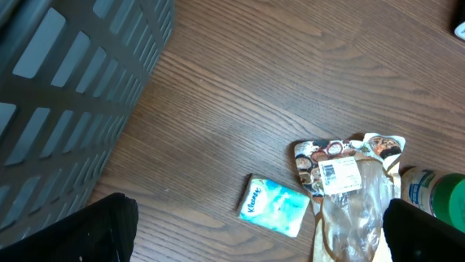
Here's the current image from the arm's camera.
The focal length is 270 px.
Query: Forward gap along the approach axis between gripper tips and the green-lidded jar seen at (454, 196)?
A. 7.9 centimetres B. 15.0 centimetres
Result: B
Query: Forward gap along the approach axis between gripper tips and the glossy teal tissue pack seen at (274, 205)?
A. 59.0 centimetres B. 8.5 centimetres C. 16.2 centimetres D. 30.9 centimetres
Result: C
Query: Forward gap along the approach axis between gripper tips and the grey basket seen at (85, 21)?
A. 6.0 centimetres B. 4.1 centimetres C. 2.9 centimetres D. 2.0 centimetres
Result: A
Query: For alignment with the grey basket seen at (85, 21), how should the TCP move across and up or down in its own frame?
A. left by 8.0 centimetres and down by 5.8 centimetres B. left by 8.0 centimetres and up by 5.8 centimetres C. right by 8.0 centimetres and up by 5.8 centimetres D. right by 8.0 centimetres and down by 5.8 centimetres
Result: B
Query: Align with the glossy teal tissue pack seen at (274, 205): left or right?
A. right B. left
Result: A
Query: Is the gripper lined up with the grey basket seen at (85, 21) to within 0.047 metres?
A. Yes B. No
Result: B
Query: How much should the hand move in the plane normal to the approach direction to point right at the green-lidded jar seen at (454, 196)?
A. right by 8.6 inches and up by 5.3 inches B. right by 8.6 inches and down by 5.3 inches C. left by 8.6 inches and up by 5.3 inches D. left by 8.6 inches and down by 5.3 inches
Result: B
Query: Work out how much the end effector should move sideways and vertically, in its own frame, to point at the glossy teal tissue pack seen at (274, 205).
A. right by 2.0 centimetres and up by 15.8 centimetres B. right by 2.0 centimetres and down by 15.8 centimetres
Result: B
